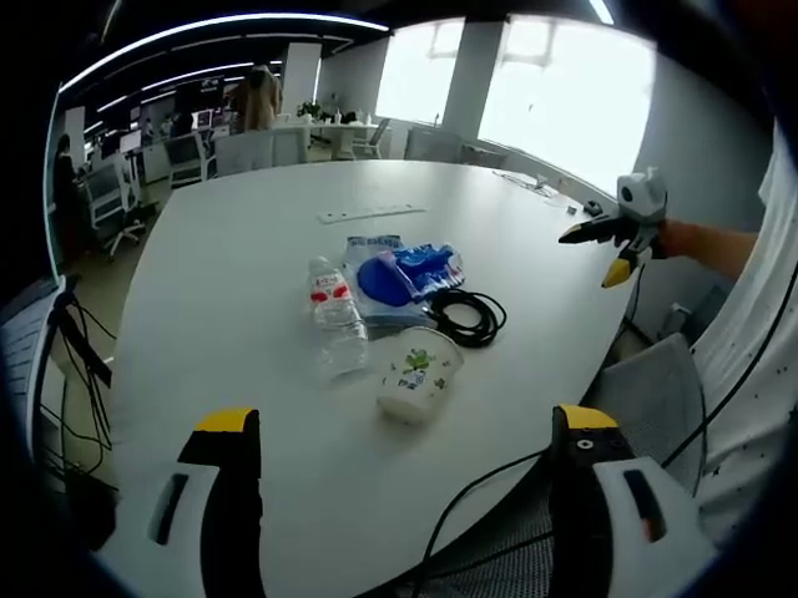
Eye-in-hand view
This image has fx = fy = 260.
Prompt: How should the cup located at <425, 360> be displaced, using the camera's left/right, up/down and forward/back directions, so that it sits where the bottle located at <337, 317> is? (in millimeters)
Response: 93 mm left; 38 mm up; 36 mm forward

Prompt: From what you can see, is the cup located at <425, 360> narrow enough to fit between fingers opened to 96 mm? Return a boolean.
Response: True

